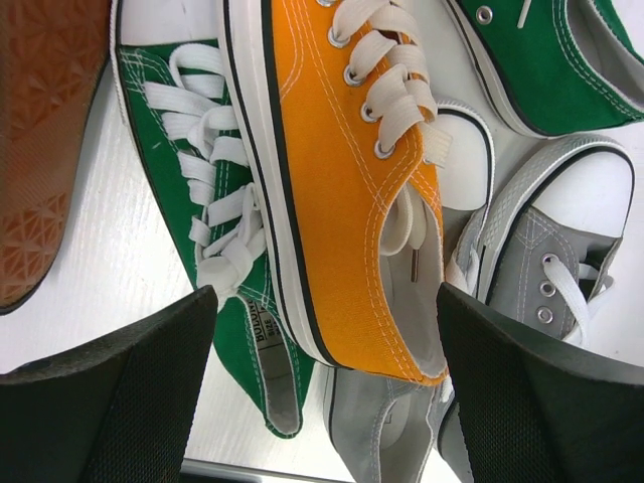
What is the depth gap between the gripper fingertips and the orange shoe at column 52, row 40, along the approach direction only?
Options: 3.2 inches | 4.6 inches
3.2 inches
Is the tool tip left of the green shoe at column 166, row 60?
Options: Yes | No
No
Determine the axial distance between the fingertips and the green shoe at column 166, row 60.
Options: 3.8 inches | 2.2 inches
3.8 inches
Q: lateral offset of the orange shoe at column 52, row 40 from the end effector's fingertips.
Options: left by 4.3 inches | right by 4.3 inches
left by 4.3 inches
